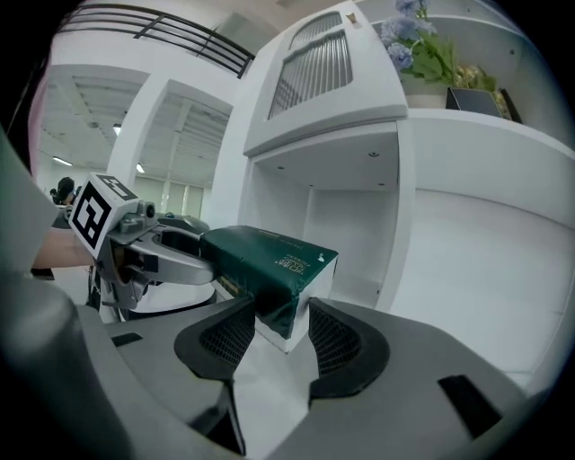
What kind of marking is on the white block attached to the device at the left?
It has a black-and-white square marker pattern, like a fiducial tag.
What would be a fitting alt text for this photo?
A wrist-level view of a gripper holding a box in front of a white cabinet with an open compartment.
Give me the range from the camera to the pack at <269, 261>. In centimeters, please. Roughly is fine. Spell it out.
Eleven centimetres
Say how far the spot at <302, 261> is from the spot at <220, 141>. In centimeters, please. Roughly is fine. Spell it out.
Three hundred fifteen centimetres
How long would a straight line from the shelf at <335, 235> to the pack at <269, 261> be? In centimeters, please. Roughly is fine. Spell it out.
Thirty-three centimetres
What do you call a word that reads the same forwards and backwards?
A palindrome
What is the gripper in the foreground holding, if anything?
It is holding a dark green and white box-shaped package.
